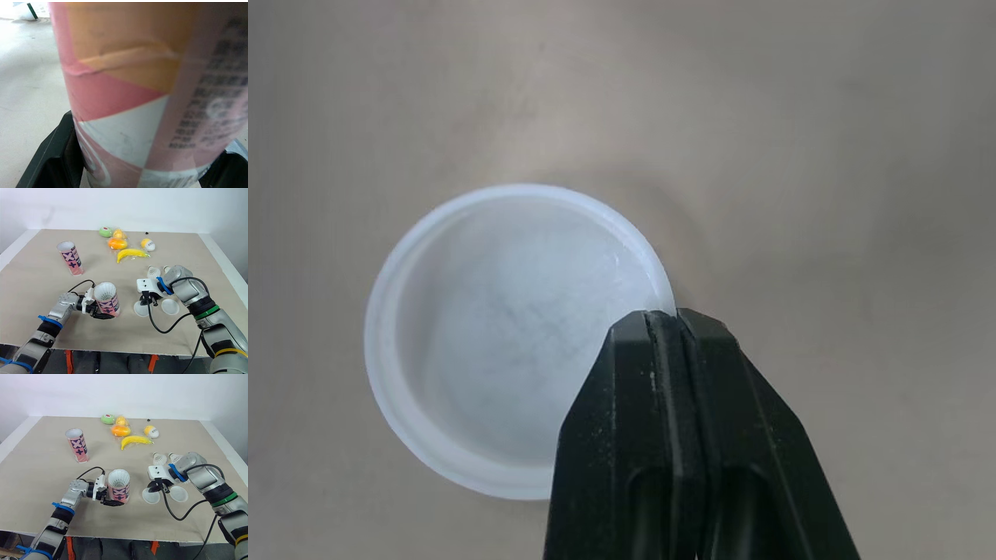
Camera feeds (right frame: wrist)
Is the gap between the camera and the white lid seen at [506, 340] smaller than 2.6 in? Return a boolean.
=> False
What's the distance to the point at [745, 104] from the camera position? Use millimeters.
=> Around 104 mm.
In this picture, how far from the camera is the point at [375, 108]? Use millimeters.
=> Around 105 mm.
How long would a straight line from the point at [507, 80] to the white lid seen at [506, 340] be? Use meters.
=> Around 0.060 m.
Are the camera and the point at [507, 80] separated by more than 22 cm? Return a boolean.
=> False
